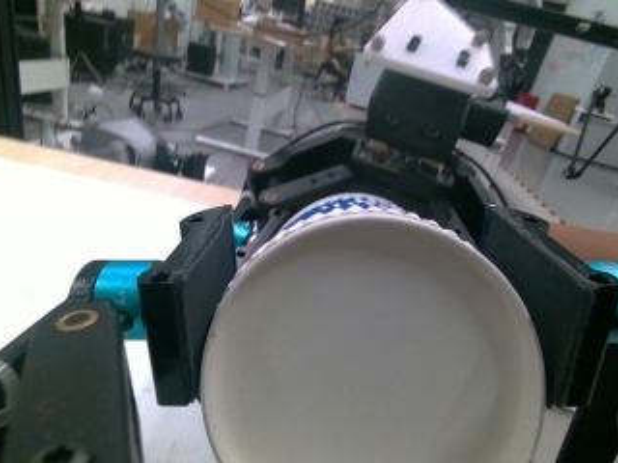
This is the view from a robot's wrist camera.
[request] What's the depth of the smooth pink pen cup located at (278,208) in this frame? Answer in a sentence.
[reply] I can't tell, because I don't see any smooth pink pen cup.
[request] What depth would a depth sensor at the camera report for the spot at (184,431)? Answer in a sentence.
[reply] The camera is 24.1 cm from the spot at (184,431).
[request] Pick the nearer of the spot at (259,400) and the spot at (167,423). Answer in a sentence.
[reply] The spot at (259,400) is closer.
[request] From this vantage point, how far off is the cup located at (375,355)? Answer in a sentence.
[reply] I'd say 8.1 cm.
